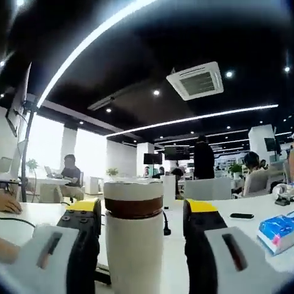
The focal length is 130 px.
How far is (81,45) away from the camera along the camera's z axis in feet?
3.991

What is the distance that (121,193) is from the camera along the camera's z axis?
0.321 feet

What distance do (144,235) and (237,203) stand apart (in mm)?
829

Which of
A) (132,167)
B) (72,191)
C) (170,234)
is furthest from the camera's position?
(132,167)

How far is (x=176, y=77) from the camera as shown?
2085 mm

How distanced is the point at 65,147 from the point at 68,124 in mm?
895

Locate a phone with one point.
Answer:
[241,215]

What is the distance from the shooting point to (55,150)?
3.489 m

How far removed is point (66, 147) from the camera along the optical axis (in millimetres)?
3927

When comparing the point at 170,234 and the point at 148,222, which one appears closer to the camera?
the point at 148,222

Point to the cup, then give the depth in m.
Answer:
(133, 244), 0.084 m

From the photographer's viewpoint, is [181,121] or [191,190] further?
[181,121]

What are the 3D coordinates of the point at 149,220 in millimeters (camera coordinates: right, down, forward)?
(3, 61, 95)

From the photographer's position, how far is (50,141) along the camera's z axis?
132.46 inches

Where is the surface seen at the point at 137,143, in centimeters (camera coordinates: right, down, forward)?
(-51.6, -20.6, 665.5)

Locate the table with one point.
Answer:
(244, 229)

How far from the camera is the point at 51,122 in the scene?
345.5 cm

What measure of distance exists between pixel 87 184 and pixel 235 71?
523.6 cm

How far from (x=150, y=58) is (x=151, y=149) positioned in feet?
15.347

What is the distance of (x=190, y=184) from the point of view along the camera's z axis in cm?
108.9

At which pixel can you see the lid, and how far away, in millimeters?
(133, 197), 96 millimeters
